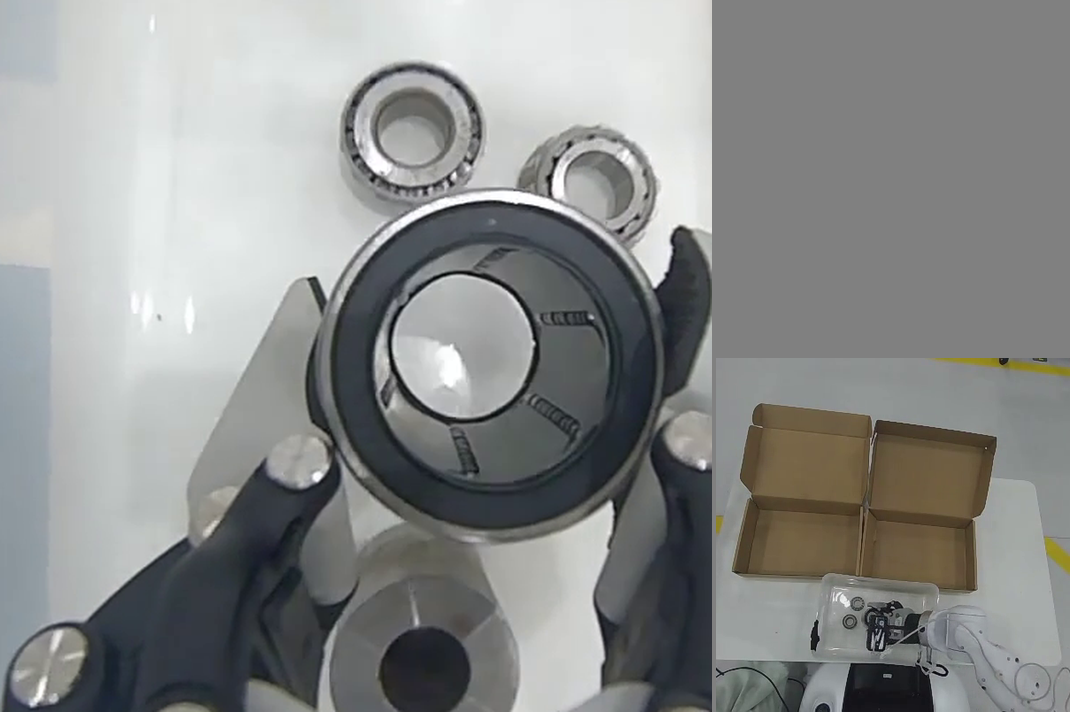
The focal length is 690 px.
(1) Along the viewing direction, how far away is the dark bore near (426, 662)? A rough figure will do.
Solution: 143 mm
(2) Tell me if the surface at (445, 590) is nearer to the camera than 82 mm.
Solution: no
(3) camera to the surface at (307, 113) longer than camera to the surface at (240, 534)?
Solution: yes
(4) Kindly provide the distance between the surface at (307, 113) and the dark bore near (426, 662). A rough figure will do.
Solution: 144 mm
